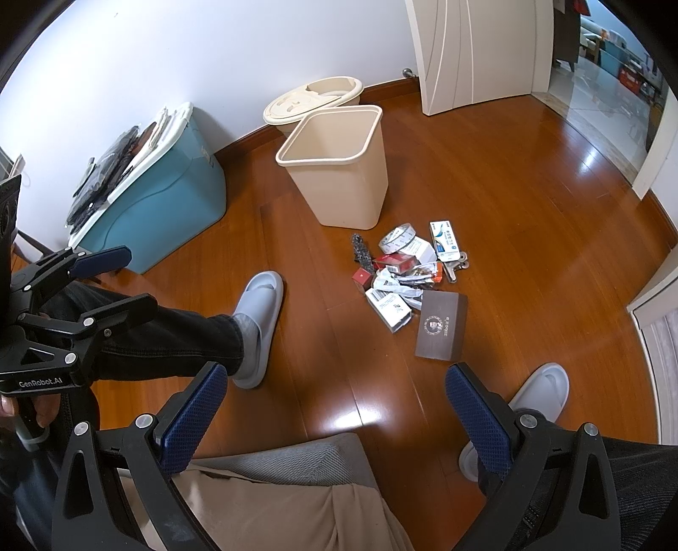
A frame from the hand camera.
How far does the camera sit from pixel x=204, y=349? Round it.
That's 45 cm.

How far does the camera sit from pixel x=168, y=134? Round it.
That's 57 cm.

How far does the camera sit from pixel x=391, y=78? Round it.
That's 91 cm.

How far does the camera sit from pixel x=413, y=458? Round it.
That's 43 cm.

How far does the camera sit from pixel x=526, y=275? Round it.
That's 51 cm.

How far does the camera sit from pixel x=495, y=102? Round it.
That's 83 cm.

